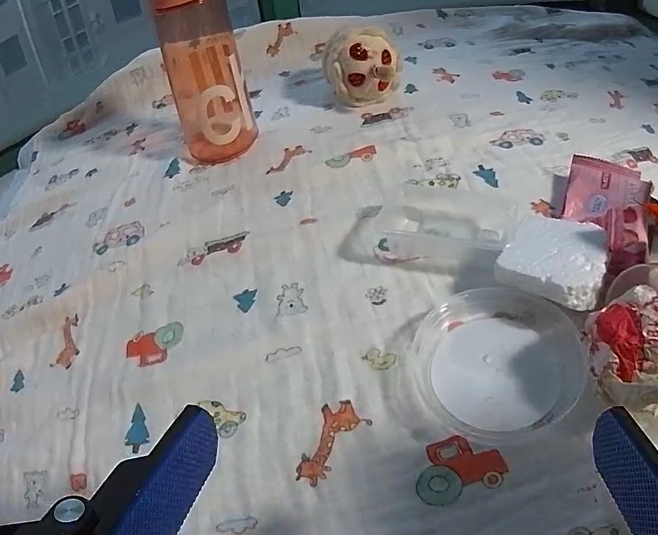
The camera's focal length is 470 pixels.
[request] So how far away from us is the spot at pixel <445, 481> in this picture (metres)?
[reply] ~0.203 m
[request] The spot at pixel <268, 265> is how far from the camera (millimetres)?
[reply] ~329 mm
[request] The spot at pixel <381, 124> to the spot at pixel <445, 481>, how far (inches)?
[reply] ~13.6 in
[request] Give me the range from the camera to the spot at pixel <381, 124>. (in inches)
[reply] ~17.6 in
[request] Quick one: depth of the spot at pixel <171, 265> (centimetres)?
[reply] ~34.9 cm
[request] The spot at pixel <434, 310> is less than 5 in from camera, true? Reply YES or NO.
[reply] NO
